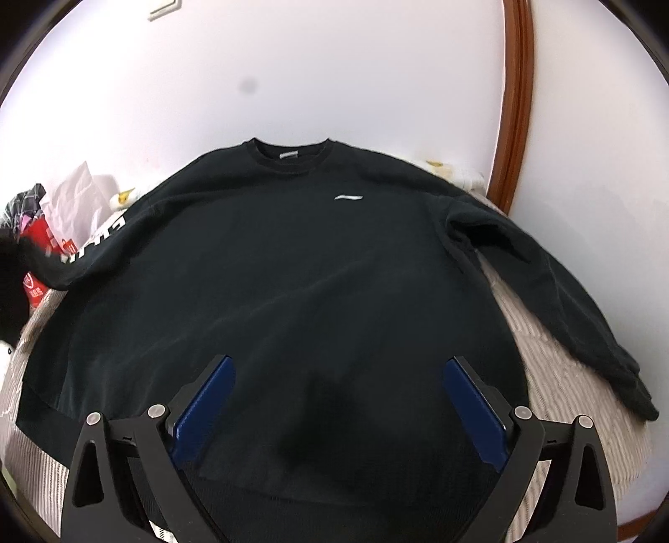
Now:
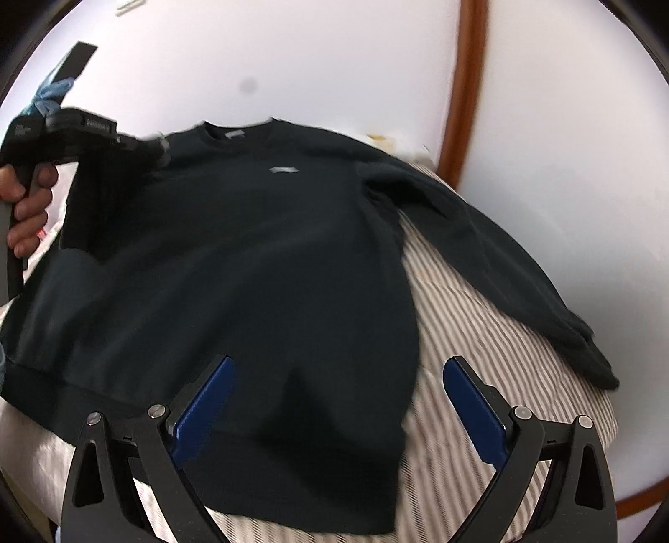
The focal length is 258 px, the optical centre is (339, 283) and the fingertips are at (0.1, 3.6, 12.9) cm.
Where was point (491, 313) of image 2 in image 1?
[565, 358]
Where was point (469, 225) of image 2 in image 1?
[548, 272]
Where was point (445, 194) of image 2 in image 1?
[525, 239]
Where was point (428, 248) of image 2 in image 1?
[509, 293]
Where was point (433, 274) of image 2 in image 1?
[518, 322]
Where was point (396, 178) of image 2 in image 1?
[481, 222]
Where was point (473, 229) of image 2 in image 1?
[552, 276]
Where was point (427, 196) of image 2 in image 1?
[512, 242]
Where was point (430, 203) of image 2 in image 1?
[513, 248]
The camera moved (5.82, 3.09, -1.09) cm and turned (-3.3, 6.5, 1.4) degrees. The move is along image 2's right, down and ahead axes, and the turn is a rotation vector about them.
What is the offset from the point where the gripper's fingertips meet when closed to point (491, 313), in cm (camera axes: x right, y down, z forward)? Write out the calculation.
Same point in image 1: (565, 358)
Lens distortion: too large to triangulate
Depth ≈ 18.8 cm
Right of the camera ≈ 12.6 cm
Down from the camera ≈ 2.5 cm
Offset = (right, down, depth) - fingertips = (12.6, 2.5, 18.8) - (0.1, 3.6, 12.9) = (12.5, -1.1, 5.9) cm
Is that point where the fingertips would close? no
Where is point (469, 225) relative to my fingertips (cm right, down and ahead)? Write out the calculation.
Same point in image 1: (548, 272)
Lens distortion: too large to triangulate
Depth ≈ 25.6 cm
Right of the camera ≈ 14.4 cm
Down from the camera ≈ -6.5 cm
Offset = (right, down, depth) - fingertips = (14.4, -6.5, 25.6) - (0.1, 3.6, 12.9) = (14.3, -10.1, 12.7) cm
Is that point where the fingertips would close? no
